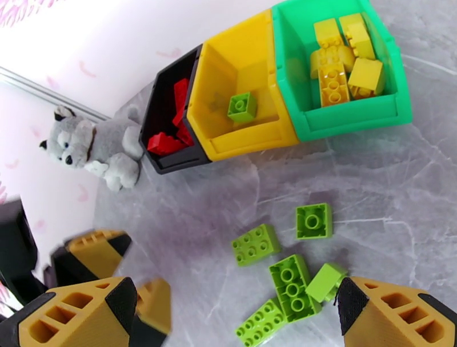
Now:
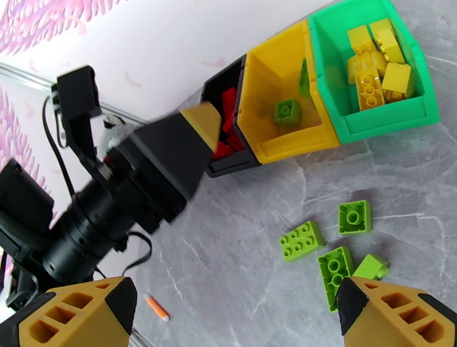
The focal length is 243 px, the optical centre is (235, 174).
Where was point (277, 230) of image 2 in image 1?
[229, 232]
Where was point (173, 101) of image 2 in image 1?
[127, 93]
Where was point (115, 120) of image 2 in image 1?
[65, 112]
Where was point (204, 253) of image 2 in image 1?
[154, 254]
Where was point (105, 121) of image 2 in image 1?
[55, 113]
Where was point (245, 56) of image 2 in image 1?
[201, 46]
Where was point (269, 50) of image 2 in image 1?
[228, 40]
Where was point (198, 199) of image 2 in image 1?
[147, 196]
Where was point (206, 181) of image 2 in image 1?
[155, 178]
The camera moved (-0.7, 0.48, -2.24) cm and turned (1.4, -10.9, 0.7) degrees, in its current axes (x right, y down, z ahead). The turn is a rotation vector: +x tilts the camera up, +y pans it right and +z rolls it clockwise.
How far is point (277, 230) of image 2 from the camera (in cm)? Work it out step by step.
In image 1: (229, 232)
Lens distortion: small
Corrected for the turn = (229, 232) rotated by (-1.4, 10.9, -0.7) degrees = (276, 239)
Disparity in y = 239 - 230 = 9 px, too small to triangulate
Estimated depth ≈ 31.2 cm
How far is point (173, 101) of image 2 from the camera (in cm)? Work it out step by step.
In image 1: (127, 93)
Lens distortion: too large to triangulate
Estimated depth ≈ 71.2 cm
